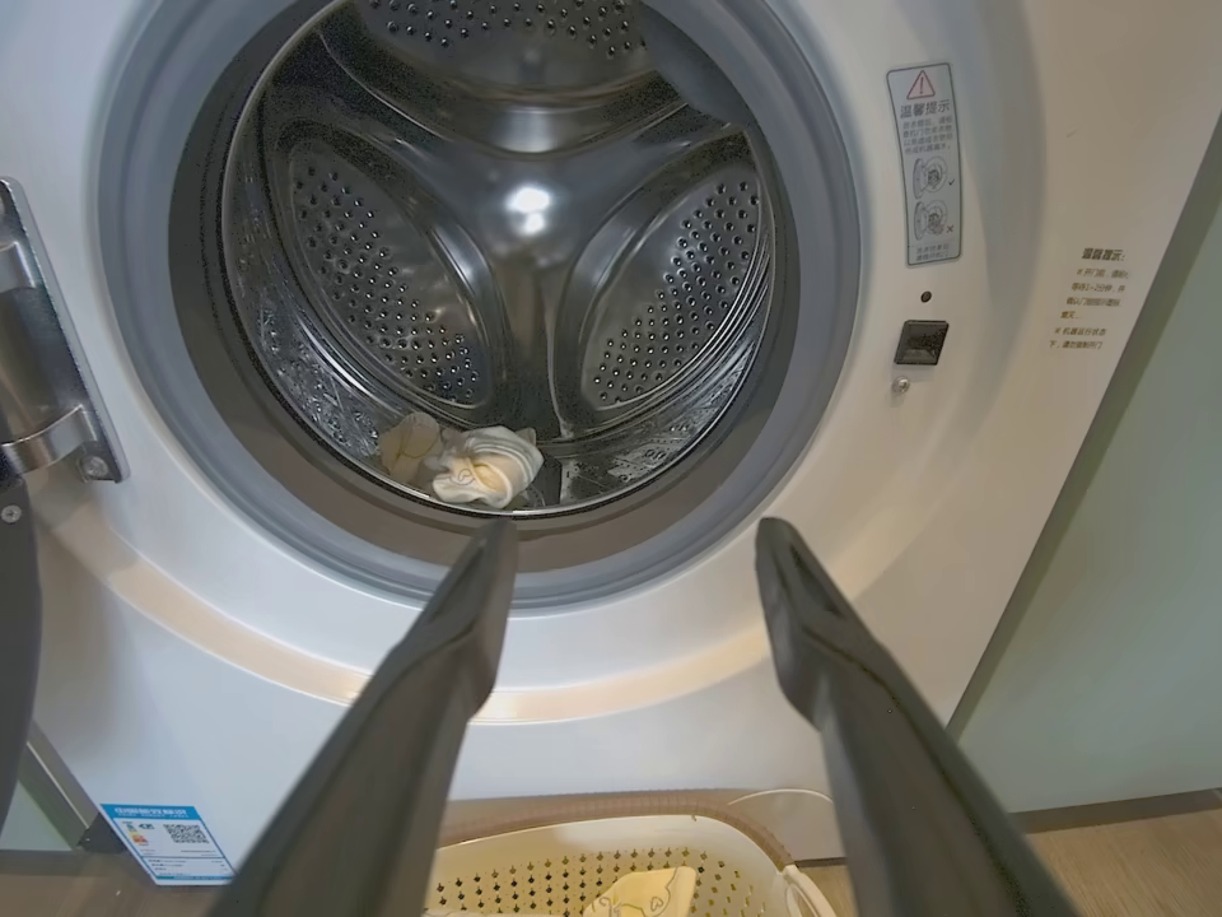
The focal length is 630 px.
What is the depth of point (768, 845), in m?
0.416
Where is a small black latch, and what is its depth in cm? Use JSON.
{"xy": [919, 348], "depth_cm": 29.6}
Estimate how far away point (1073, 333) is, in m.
0.278
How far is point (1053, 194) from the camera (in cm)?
24.5
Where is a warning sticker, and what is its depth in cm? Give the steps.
Pixel: (919, 84)
Edge pixels: (919, 66), (940, 260)
Apparent size = √((940 - 919)² + (260 - 66)²) = 195 px
Physical size ≈ 7.9 cm
Depth = focal length × physical size / apparent size = 630 × 7.9 / 195 = 25.5 cm
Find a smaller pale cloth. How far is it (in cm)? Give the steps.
Pixel: (489, 462)
Edge pixels: (434, 468), (540, 468)
Apparent size = 540 - 434 = 106 px
Physical size ≈ 6.9 cm
Depth = focal length × physical size / apparent size = 630 × 6.9 / 106 = 41.0 cm
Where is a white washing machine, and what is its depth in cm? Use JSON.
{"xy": [885, 199], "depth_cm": 25.9}
